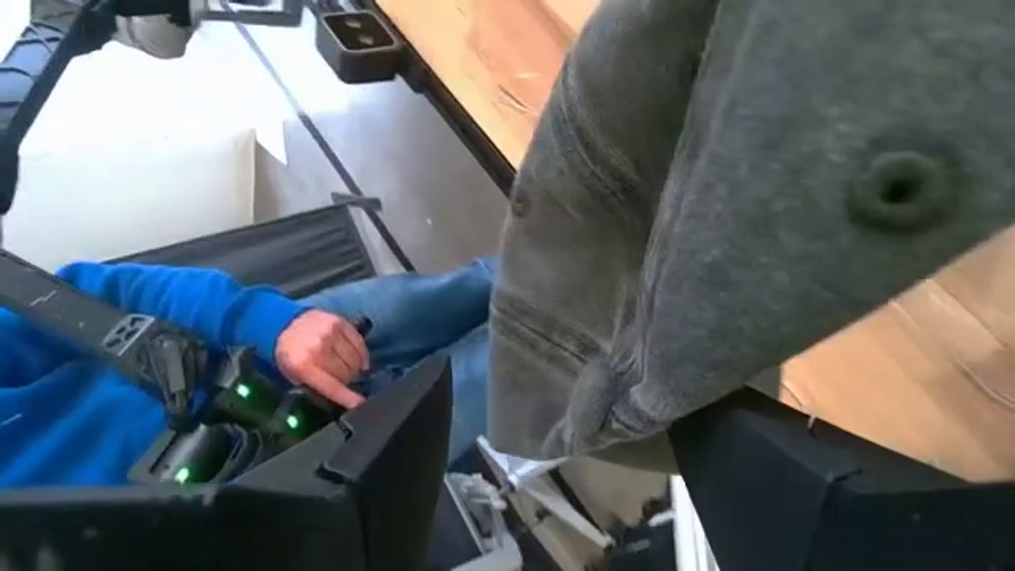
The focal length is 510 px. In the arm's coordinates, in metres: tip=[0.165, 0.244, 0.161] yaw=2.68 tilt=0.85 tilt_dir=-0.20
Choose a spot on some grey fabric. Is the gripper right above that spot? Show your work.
Grey fabric: at (746, 206)
Where the gripper would land: (853, 186)
Error right in the image ≈ 0.026 m (measured in the arm's xy plane; from this camera angle, the point appears left of the landing spot)
Error up in the image ≈ 0.046 m (measured in the arm's xy plane; from this camera angle, the point appears below the landing spot)
Image right, in the arm's axes = (cos(yaw), sin(yaw)) = (cos(2.68), sin(2.68)) = (-0.895, 0.445)
Image up, in the arm's axes = (-sin(yaw), cos(yaw)) = (-0.445, -0.895)
Move = error right * image right + error up * image up = 0.026 * (-0.895, 0.445) + 0.046 * (-0.445, -0.895) = (-0.044, -0.030) m
Target = tip + move = (0.165, 0.244) + (-0.044, -0.030) = (0.121, 0.214) m
Distance to move = sqrt((-0.044)^2 + (-0.030)^2) = 0.053 m
Lined up (within 0.02 m)? 0.053 >= 0.02, so no
